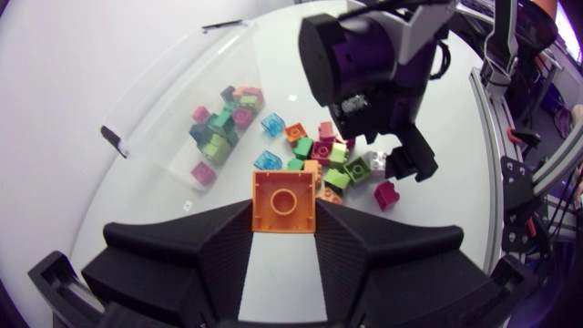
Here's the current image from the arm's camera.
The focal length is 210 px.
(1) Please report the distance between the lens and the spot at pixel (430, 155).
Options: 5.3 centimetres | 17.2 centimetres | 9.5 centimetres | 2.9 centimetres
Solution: 17.2 centimetres
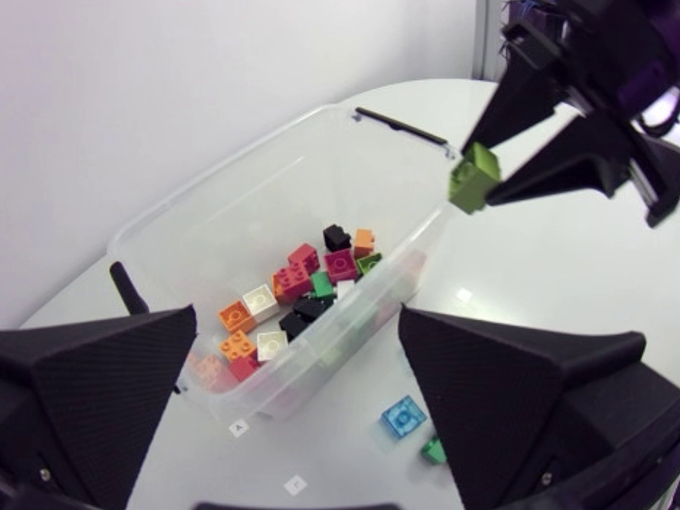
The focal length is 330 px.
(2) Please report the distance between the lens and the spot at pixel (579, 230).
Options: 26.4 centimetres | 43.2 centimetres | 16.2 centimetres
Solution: 43.2 centimetres
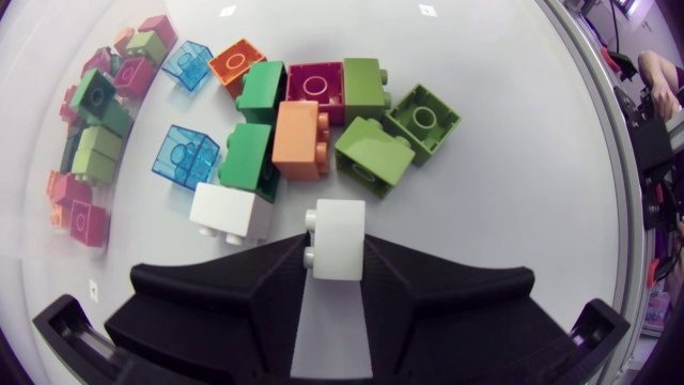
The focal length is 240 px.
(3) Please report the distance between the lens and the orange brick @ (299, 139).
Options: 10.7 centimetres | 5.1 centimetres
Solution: 10.7 centimetres
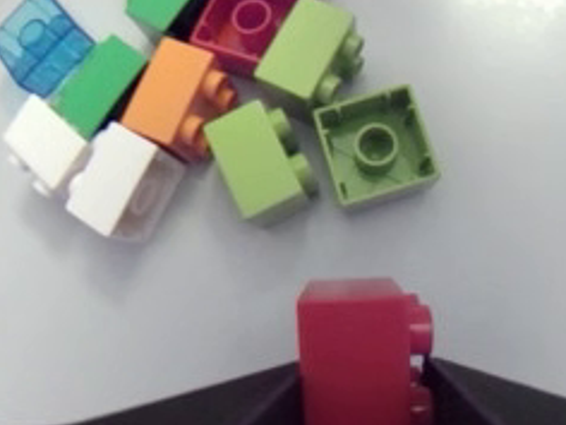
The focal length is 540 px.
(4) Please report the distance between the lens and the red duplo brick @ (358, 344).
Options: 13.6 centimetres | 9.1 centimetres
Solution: 9.1 centimetres
